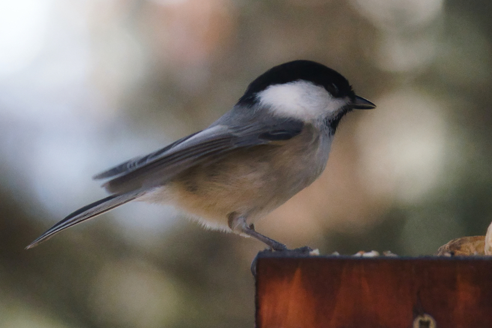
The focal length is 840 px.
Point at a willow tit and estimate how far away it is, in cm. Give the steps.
Pixel: (240, 153)
Endpoints: (29, 247), (360, 97)
Size in pixels = sqrt((360 - 29)^2 + (247 - 97)^2) = 363 px
Real size: about 11.7 cm
Distance from the camera = focal length * real size / size in pixels = 840 * 11.7 / 363 = 27.1 cm
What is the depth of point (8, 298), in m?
0.286
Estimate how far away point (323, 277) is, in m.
0.191
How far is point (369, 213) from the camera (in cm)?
32.8
